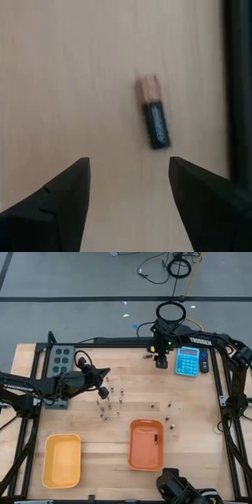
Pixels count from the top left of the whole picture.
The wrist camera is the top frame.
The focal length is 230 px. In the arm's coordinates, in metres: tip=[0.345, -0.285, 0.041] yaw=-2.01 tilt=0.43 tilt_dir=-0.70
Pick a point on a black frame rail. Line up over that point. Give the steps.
Black frame rail: at (243, 92)
Going straight down, the gripper lands at: (116, 158)
Error right in the picture ≈ 0.083 m
Error up in the picture ≈ 0.044 m
Picture right, in the arm's axes = (cos(yaw), sin(yaw)) = (cos(-2.01), sin(-2.01)) = (-0.425, -0.905)
Picture up, in the arm's axes = (-sin(yaw), cos(yaw)) = (0.905, -0.425)
Move = error right × picture right + error up × picture up = 0.083 × (-0.425, -0.905) + 0.044 × (0.905, -0.425) = (0.005, -0.094) m
New position = tip + move = (0.345, -0.285) + (0.005, -0.094) = (0.350, -0.379) m
Length of the move = √(0.005² + (-0.094)²) = 0.094 m
Lined up already (within 0.02 m)? 0.094 ≥ 0.02, so no
